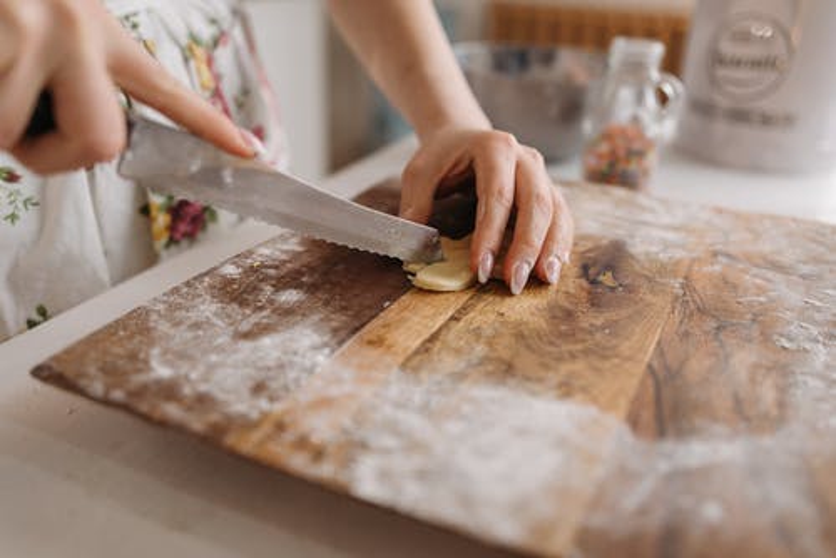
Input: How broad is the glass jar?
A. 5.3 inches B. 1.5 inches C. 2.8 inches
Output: C
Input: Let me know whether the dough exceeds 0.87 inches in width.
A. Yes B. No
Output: A
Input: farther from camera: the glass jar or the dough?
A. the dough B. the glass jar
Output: B
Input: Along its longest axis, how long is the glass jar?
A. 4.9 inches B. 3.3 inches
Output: A
